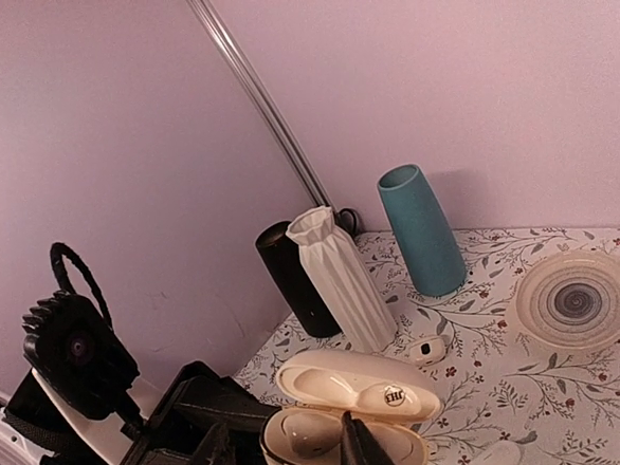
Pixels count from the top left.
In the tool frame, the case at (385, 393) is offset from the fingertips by 2.9 centimeters right, 0.7 centimeters up and 0.9 centimeters forward.
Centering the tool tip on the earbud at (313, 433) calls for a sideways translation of 0.8 centimeters right.
